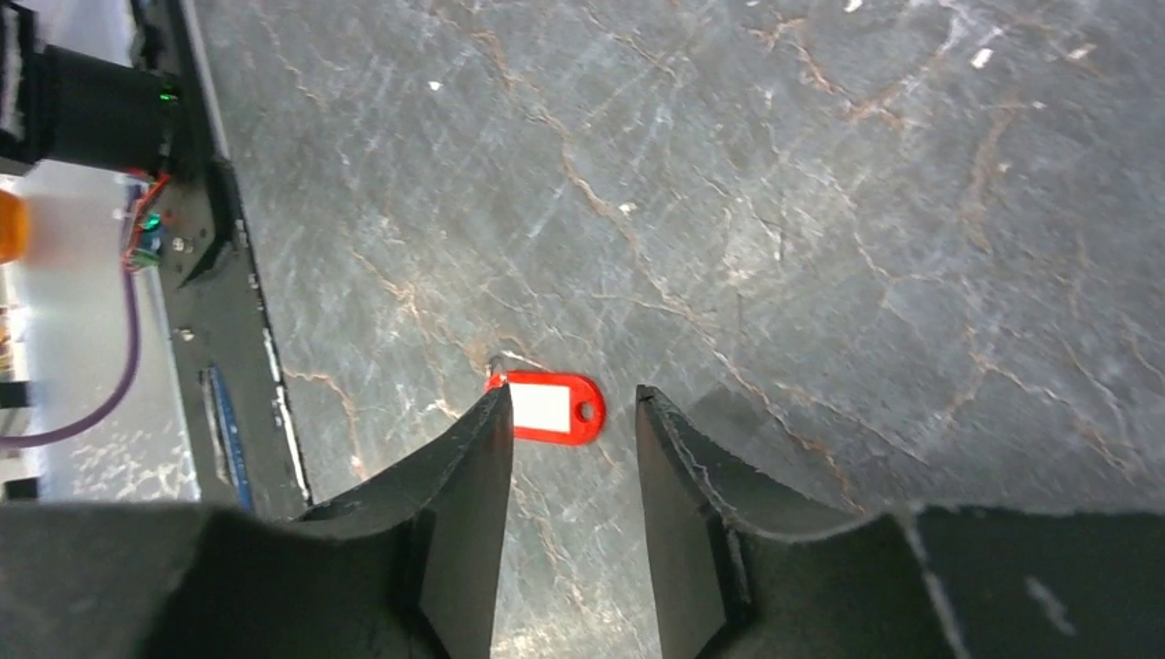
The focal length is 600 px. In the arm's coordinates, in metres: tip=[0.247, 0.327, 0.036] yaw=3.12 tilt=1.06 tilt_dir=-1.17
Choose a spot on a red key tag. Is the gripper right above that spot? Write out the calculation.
Red key tag: pixel (559, 408)
Where the gripper would land: (632, 392)
Gap right in the image ≈ -0.026 m
Gap up in the image ≈ -0.007 m
Image right, in the arm's axes = (cos(yaw), sin(yaw)) = (cos(3.12), sin(3.12)) = (-1.000, 0.022)
Image up, in the arm's axes = (-sin(yaw), cos(yaw)) = (-0.022, -1.000)
Move = gap right * image right + gap up * image up = -0.026 * (-1.000, 0.022) + (-0.007) * (-0.022, -1.000) = (0.026, 0.006) m
New position = tip + move = (0.247, 0.327) + (0.026, 0.006) = (0.273, 0.333) m
Length of the move = sqrt(0.026^2 + 0.006^2) = 0.027 m
Lined up (within 0.02 m)? 0.027 >= 0.02, so no
